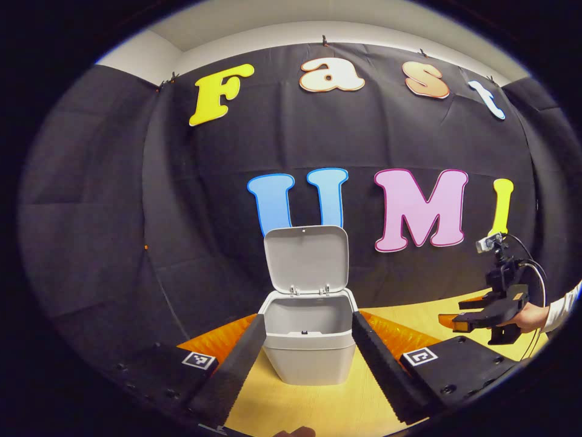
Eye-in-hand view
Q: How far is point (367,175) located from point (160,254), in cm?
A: It's about 86.2 cm.
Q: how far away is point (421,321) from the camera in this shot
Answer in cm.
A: Depth: 53.1 cm.
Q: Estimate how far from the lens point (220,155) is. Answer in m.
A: Around 0.675 m.
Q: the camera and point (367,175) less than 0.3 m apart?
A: no
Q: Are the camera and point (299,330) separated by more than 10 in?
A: yes
